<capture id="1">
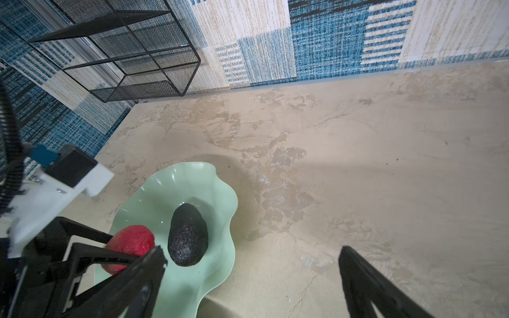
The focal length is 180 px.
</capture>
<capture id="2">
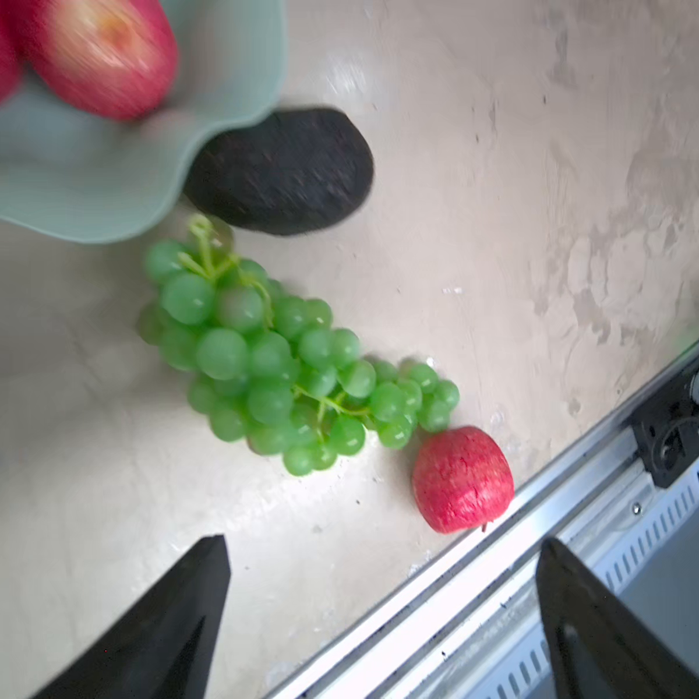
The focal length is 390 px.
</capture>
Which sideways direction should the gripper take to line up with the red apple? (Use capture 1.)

left

